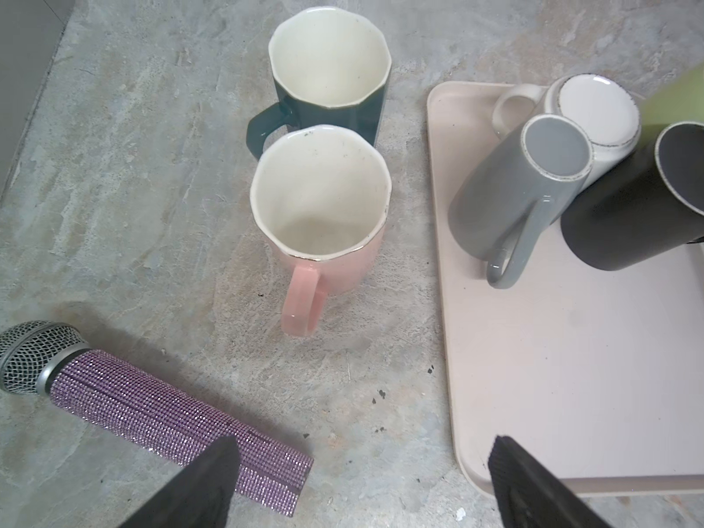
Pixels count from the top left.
Query: A graduated filter darkens the photo progressively toward its bottom edge. Which of the black mug at (679, 193) or the microphone gets darkened more?
Result: The microphone
Query: If the tray at (594, 365) were pushed to the left in the image, would it end up nearer the photo's centre?
Result: Yes
Query: If I put my fingers on the right side of the black mug at (679, 193), from the camera's view, are they between the black mug at (679, 193) and the microphone?
Result: No
Query: From the camera's view, would pushing the microphone on its left side make it slide toward the pink mug at (321, 180)?
Result: Yes
Query: If a robot wrongly reported which side of the black mug at (679, 193) the pink mug at (321, 180) is on, what did it report, right or left?
Result: Right
